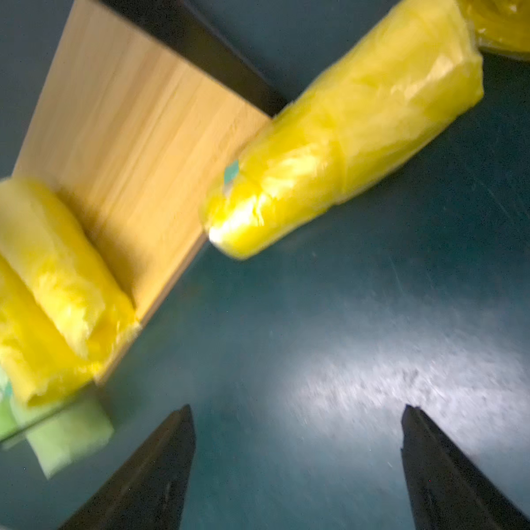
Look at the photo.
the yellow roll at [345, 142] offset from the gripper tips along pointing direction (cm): 7.6
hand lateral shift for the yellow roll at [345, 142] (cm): right by 2.3
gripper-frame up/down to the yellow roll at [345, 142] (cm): up by 7.2
